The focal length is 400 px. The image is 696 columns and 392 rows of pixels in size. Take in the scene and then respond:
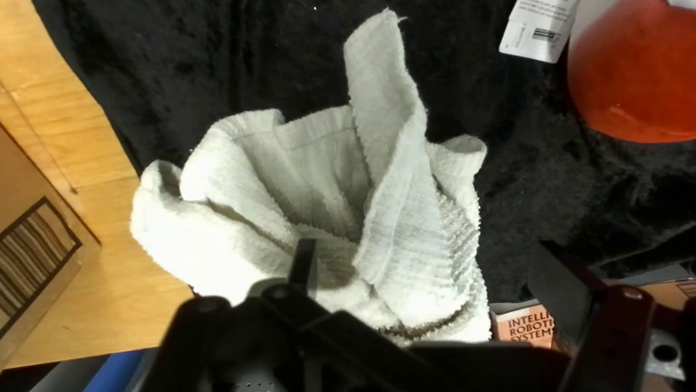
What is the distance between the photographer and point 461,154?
20.1cm

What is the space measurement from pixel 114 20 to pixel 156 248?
4.44 inches

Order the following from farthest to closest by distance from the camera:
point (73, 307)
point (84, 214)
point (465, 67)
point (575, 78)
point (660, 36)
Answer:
point (73, 307) > point (84, 214) > point (465, 67) > point (575, 78) > point (660, 36)

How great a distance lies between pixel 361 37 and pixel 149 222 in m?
0.138

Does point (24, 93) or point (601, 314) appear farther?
point (24, 93)

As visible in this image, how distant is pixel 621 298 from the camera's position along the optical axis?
11.1cm

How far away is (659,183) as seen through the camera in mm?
241

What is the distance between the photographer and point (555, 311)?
0.462ft

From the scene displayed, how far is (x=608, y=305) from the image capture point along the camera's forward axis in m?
0.105

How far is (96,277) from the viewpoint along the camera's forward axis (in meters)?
0.276

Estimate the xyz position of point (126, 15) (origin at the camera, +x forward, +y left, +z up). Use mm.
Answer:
(191, 107, 87)

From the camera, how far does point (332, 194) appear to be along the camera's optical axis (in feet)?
0.691

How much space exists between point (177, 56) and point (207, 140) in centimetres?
4.6

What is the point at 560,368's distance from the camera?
8.8 cm

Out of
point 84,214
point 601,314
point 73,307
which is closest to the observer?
point 601,314

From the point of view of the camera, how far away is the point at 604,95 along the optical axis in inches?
6.66

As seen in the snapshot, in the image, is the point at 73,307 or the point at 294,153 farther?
the point at 73,307

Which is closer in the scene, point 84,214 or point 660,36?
point 660,36

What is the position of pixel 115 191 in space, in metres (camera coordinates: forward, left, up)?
(0.243, 0.142, 0.004)

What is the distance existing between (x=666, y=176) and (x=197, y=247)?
27.1 cm

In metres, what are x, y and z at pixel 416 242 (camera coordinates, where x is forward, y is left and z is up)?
(0.173, -0.029, -0.019)

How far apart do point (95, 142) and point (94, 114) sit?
0.018 metres
